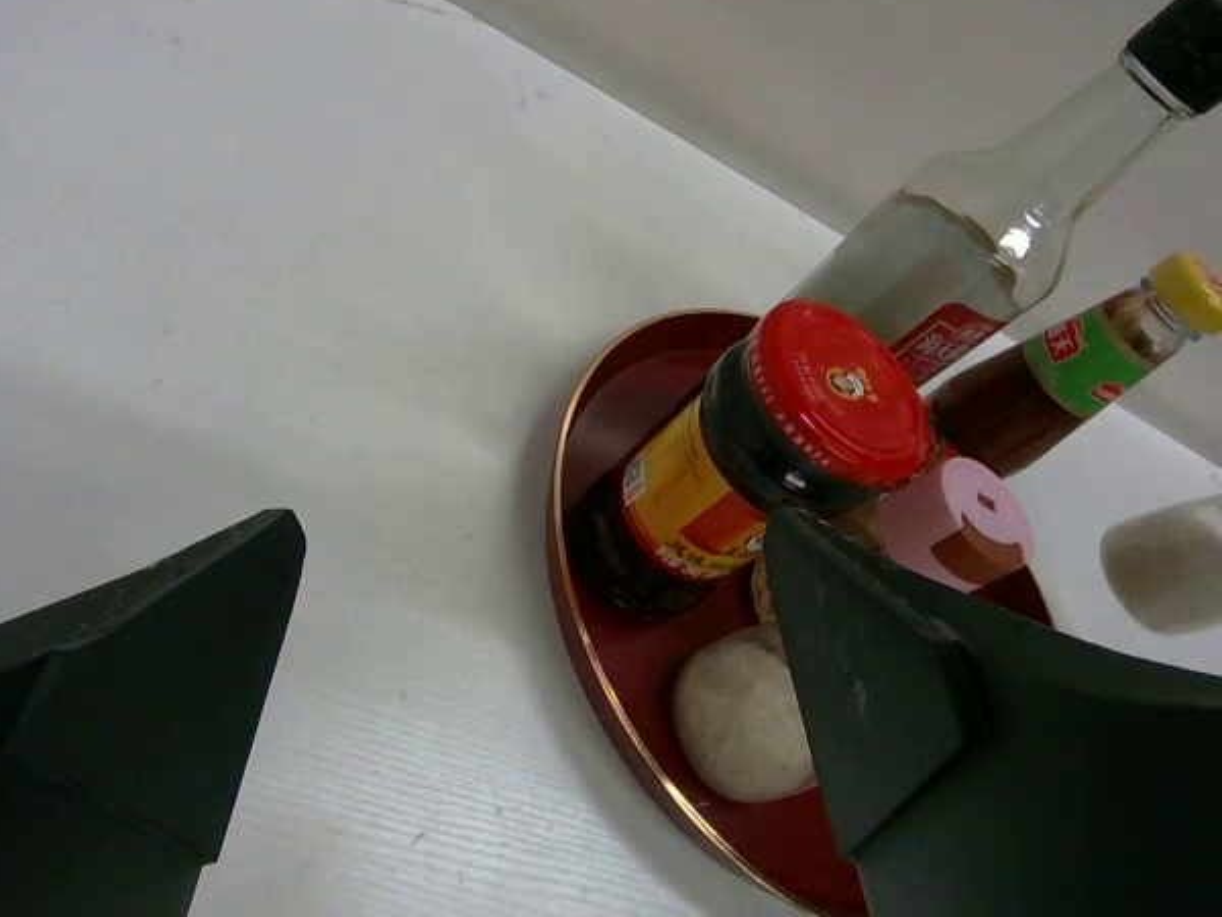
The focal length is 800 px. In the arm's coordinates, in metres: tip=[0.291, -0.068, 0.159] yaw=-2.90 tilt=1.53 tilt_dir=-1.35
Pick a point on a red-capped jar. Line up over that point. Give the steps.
Red-capped jar: at (807, 416)
Where the gripper would land: (322, 737)
Offset right in the picture ≈ 0.093 m
Offset up in the picture ≈ 0.068 m
Picture right, in the arm's axes = (cos(yaw), sin(yaw)) = (cos(-2.90), sin(-2.90)) = (-0.971, -0.239)
Picture up, in the arm's axes = (-sin(yaw), cos(yaw)) = (0.239, -0.971)
Move = offset right × picture right + offset up × picture up = 0.093 × (-0.971, -0.239) + 0.068 × (0.239, -0.971) = (-0.074, -0.088) m
New position = tip + move = (0.291, -0.068) + (-0.074, -0.088) = (0.217, -0.156) m
Length of the move = √((-0.074)² + (-0.088)²) = 0.115 m
Already lined up (within 0.02 m)? 0.115 ≥ 0.02, so no
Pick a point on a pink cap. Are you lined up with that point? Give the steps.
Pink cap: at (958, 528)
Where the gripper would land: (322, 737)
Offset right in the picture ≈ 0.187 m
Offset up in the picture ≈ 0.068 m
Picture right, in the arm's axes = (cos(yaw), sin(yaw)) = (cos(-2.90), sin(-2.90)) = (-0.971, -0.239)
Picture up, in the arm's axes = (-sin(yaw), cos(yaw)) = (0.239, -0.971)
Move = offset right × picture right + offset up × picture up = 0.187 × (-0.971, -0.239) + 0.068 × (0.239, -0.971) = (-0.165, -0.111) m
New position = tip + move = (0.291, -0.068) + (-0.165, -0.111) = (0.126, -0.179) m
Length of the move = √((-0.165)² + (-0.111)²) = 0.199 m
Lined up (within 0.02 m)? 0.199 ≥ 0.02, so no
